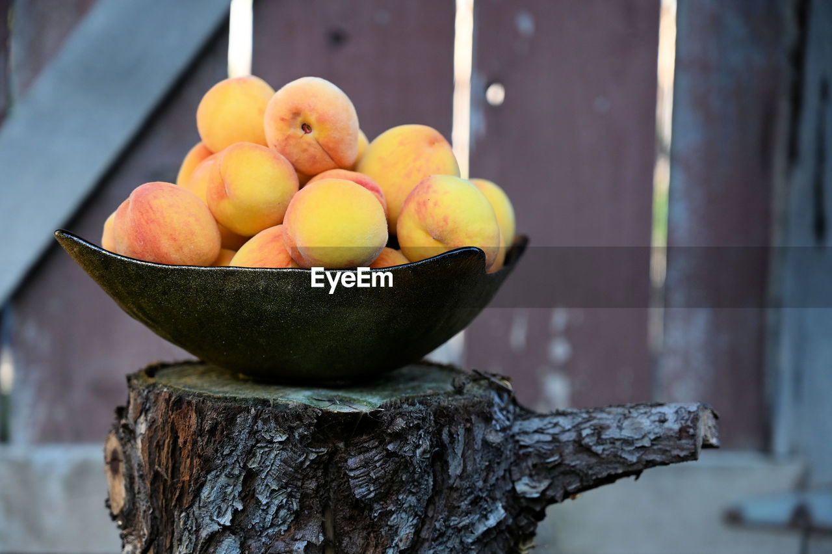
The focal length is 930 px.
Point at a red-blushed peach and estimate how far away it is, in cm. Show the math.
Position in the image: (166, 226)
Edge pixels: (116, 213), (219, 240)
Span in pixels = √((219 − 116)² + (240 − 213)²) = 106 px
Physical span ≈ 6.7 cm
Distance from the camera = focal length × physical span / span in pixels = 930 × 6.7 / 106 = 58.8 cm
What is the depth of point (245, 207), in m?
0.592
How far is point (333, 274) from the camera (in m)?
0.560
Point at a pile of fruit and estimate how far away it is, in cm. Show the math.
Position in the image: (308, 190)
Edge pixels: (138, 186), (504, 193)
Span in pixels = √((504 − 138)² + (193 − 186)²) = 366 px
Physical span ≈ 23.7 cm
Distance from the camera = focal length × physical span / span in pixels = 930 × 23.7 / 366 = 60.2 cm
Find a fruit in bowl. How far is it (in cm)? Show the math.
Position in the image: (305, 240)
Edge pixels: (59, 240), (525, 240)
Span in pixels = 525 − 59 = 466 px
Physical span ≈ 29.7 cm
Distance from the camera = focal length × physical span / span in pixels = 930 × 29.7 / 466 = 59.3 cm
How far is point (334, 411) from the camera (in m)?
0.582
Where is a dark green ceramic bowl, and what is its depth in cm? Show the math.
Position in the image: (298, 310)
Edge pixels: (75, 261), (471, 317)
Span in pixels = √((471 − 75)² + (317 − 261)²) = 400 px
Physical span ≈ 25.1 cm
Distance from the camera = focal length × physical span / span in pixels = 930 × 25.1 / 400 = 58.4 cm
